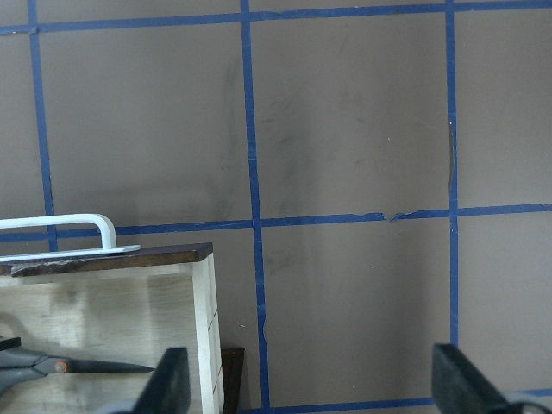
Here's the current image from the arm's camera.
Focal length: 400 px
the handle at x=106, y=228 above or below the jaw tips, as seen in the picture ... above
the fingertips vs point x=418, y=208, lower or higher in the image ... lower
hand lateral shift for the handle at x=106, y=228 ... left 0.15m
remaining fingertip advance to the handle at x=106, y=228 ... 0.17m
